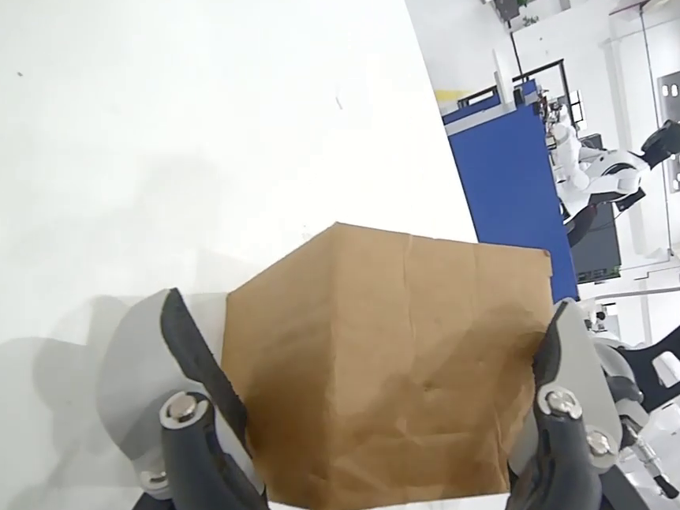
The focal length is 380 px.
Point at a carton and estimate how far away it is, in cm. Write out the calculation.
Pixel: (379, 367)
Opposite edges: (362, 509), (398, 233)
Size in pixels = sqrt((398 - 362)^2 + (509 - 233)^2) = 278 px
True size: about 8.1 cm
Depth = focal length * true size / size in pixels = 380 * 8.1 / 278 = 11.1 cm
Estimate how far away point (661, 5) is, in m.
6.193
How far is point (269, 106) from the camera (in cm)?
21.3
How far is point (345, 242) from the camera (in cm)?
11.1
